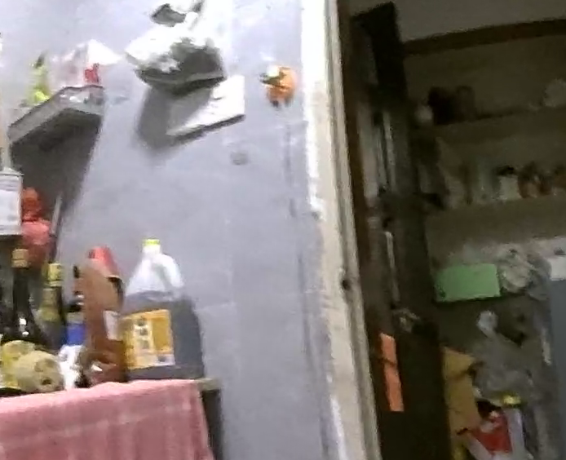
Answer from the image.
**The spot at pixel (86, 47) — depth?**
The camera depth at the spot at pixel (86, 47) is 1121 mm.

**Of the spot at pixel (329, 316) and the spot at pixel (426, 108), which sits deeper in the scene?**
Seen from the camera, of the spot at pixel (329, 316) and the spot at pixel (426, 108) the further one is the spot at pixel (426, 108).

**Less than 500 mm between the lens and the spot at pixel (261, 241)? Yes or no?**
No.

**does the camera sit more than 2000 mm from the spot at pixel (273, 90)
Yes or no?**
No.

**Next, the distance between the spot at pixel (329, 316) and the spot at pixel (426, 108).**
The distance separating the spot at pixel (329, 316) and the spot at pixel (426, 108) is roughly 1608 mm.

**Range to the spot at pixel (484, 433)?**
The spot at pixel (484, 433) sits 1449 mm from the camera.

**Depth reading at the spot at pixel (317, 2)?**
Judging by eye, the spot at pixel (317, 2) is 931 mm from the camera.

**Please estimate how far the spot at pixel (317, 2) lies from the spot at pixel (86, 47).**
As the crow flies, the spot at pixel (317, 2) to the spot at pixel (86, 47) is 581 mm.

